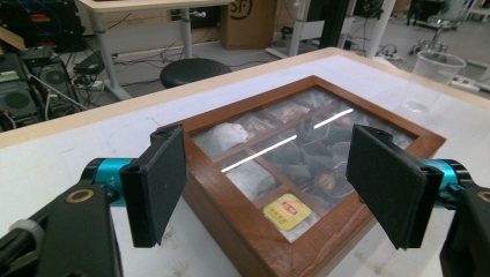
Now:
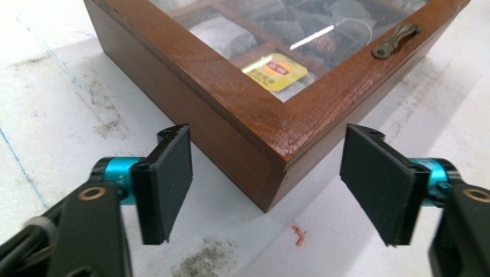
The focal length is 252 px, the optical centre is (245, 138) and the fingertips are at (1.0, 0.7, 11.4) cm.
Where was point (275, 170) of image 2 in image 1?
out of view
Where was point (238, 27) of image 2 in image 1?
[263, 170]
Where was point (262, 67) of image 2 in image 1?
[279, 207]
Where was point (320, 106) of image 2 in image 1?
[319, 244]
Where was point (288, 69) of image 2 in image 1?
[297, 209]
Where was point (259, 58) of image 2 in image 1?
[277, 198]
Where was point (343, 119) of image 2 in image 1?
[336, 254]
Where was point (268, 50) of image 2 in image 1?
[283, 191]
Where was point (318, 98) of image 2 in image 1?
[318, 237]
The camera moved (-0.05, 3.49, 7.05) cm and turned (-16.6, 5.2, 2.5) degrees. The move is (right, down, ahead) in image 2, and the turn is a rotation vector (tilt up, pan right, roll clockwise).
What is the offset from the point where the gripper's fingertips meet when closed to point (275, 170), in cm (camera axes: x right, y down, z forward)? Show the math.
Same point in image 1: out of view, so can't triangulate
Estimated depth ≈ 10.9 cm
Right of the camera = (x − centre x) × depth / focal length = (275 − 245) × 10.9 / 252 = 1.3 cm
Down from the camera = (y − centre y) × depth / focal length = (170 − 138) × 10.9 / 252 = 1.4 cm
Offset = (right, down, depth) − fingertips = (1.3, 1.4, 10.9) − (1.0, 0.7, 11.4) = (0.3, 0.7, -0.5) cm
Between the fingers? yes
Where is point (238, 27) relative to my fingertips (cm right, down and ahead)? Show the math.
Same point in image 1: (263, 170)
Lens distortion: small
Without the rotation = (263, 170) rotated by (16.6, -5.2, -2.5) degrees = (240, 96)
Parallax in y = 96 − 27 = 69 px
Pixels from centre = 96 − 138 = -42 px
Depth = (focal length × move down − pixels from centre × move ahead) / parallax = (252 × 3.49 − (-42) × 7.05) / 69 = (879.48 − (-296.1)) / 69 = 1175.58 / 69 = 17.0 cm
Right of the camera = (x − centre x) × depth / focal length = (238 − 245) × 17.0 / 252 = -0.5 cm
Down from the camera = (y − centre y) × depth / focal length = (27 − 138) × 17.0 / 252 = -7.5 cm
Offset = (right, down, depth) − fingertips = (-0.5, -7.5, 17.0) − (1.0, 0.7, 11.4) = (-1.5, -8.2, 5.6) cm
Between the fingers? no
